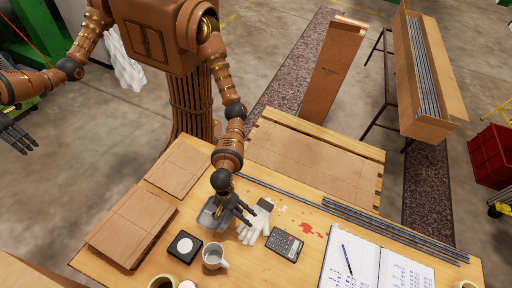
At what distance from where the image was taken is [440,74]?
2.194 meters

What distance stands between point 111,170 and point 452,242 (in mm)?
2796

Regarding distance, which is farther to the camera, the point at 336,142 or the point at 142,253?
the point at 336,142

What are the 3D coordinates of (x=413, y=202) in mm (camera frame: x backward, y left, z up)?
(-2191, -1369, -508)

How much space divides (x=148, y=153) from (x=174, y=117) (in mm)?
660

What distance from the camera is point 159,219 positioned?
1016 millimetres

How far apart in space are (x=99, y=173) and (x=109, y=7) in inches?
54.92

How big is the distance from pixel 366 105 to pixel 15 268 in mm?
3072

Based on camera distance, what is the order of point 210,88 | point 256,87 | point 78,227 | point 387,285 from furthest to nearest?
point 256,87 → point 78,227 → point 210,88 → point 387,285

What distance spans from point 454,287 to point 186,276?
1079 millimetres

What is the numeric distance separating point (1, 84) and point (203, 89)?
85.8 centimetres

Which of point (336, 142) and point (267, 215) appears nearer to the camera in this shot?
point (267, 215)

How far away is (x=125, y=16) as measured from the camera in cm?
103.1

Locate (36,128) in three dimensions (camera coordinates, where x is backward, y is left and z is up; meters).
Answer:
(-2.219, 1.932, 0.136)

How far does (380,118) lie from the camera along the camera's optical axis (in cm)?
282.1

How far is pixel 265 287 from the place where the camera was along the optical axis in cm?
96.7

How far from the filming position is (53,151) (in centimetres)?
209.9

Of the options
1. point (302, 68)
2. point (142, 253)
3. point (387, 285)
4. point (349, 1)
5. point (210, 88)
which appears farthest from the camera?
point (349, 1)

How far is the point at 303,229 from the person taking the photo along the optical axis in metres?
1.125

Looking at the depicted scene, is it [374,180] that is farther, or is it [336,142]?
[336,142]

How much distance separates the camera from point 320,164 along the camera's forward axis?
2.062 m

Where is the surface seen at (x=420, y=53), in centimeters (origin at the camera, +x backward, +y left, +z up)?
(-247.7, -161.6, 88.9)

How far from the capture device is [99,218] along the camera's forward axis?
1809 mm
